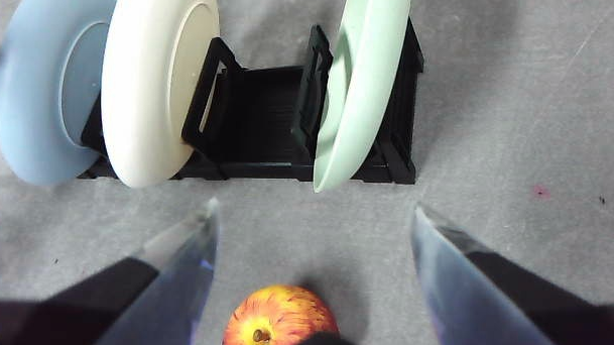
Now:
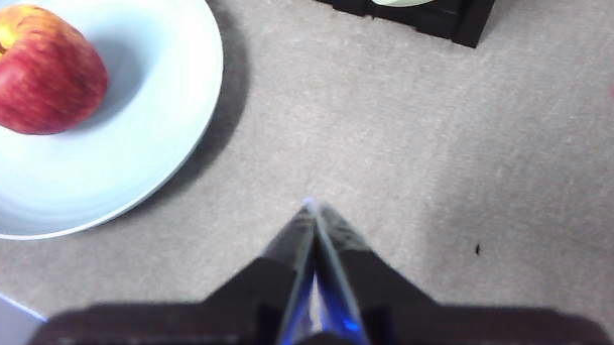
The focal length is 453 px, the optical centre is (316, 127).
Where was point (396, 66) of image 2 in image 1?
[356, 217]
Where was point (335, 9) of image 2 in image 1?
[301, 181]
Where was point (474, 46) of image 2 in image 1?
[413, 183]
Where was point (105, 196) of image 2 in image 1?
out of view
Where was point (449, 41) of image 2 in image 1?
[393, 184]
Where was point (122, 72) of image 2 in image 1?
hidden
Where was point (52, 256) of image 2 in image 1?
out of view
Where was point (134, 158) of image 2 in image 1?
out of view
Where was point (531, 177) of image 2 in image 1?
hidden
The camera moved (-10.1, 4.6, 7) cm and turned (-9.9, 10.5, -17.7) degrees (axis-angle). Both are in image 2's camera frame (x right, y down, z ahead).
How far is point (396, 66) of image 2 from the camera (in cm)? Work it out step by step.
In image 1: (356, 217)
Lens distortion: small
Corrected for the turn = (356, 217) rotated by (9.9, -10.5, 17.7) degrees = (257, 134)
Disparity in x = 257 − 396 = -139 px
Pixels from centre = 257 − 316 = -59 px
Depth = (focal length × move right − pixels from centre × move ahead) / disparity = (453 × (-10.1) − (-59) × 7) / (-139) = (-4575.3 − (-413)) / (-139) = -4162.3 / (-139) = 29.9 cm
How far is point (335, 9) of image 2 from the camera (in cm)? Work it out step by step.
In image 1: (301, 181)
Lens distortion: small
Corrected for the turn = (301, 181) rotated by (9.9, -10.5, 17.7) degrees = (214, 84)
Disparity in x = 214 − 335 = -121 px
Pixels from centre = 214 − 316 = -102 px
Depth = (focal length × move right − pixels from centre × move ahead) / disparity = (453 × (-10.1) − (-102) × 7) / (-121) = (-4575.3 − (-714)) / (-121) = -3861.3 / (-121) = 31.9 cm
